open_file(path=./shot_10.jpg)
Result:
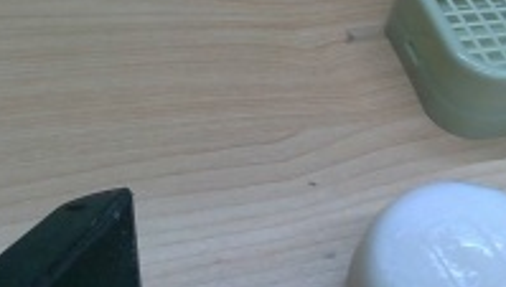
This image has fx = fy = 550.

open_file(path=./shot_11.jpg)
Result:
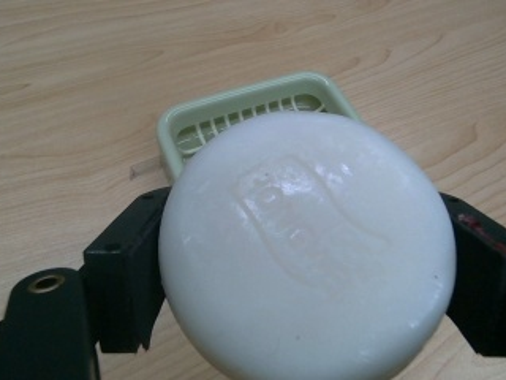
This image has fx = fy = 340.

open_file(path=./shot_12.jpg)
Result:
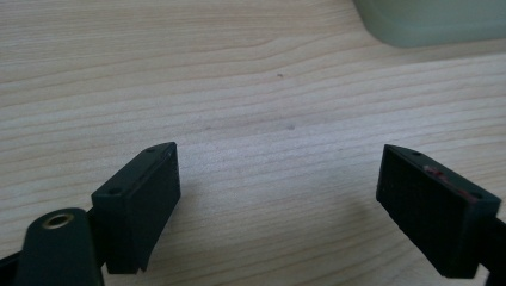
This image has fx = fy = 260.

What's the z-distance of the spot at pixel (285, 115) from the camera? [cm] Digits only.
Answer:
12.3
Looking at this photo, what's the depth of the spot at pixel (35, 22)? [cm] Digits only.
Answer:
14.5
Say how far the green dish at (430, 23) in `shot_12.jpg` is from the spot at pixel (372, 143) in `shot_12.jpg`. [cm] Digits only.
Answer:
7.3
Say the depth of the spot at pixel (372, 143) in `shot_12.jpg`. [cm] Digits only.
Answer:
11.8
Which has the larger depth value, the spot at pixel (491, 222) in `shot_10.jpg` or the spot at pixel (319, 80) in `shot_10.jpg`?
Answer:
spot at pixel (319, 80) in `shot_10.jpg`
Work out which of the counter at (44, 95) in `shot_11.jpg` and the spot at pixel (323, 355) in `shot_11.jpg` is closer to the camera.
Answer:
spot at pixel (323, 355) in `shot_11.jpg`
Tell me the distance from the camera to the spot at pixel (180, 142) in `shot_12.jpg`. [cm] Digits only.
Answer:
11.6
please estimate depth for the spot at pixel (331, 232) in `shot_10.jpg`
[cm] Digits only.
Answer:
19.3
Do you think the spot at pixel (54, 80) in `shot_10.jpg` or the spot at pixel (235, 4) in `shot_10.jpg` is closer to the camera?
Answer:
spot at pixel (54, 80) in `shot_10.jpg`
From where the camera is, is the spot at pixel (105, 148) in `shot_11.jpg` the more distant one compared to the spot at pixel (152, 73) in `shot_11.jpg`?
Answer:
Nope.
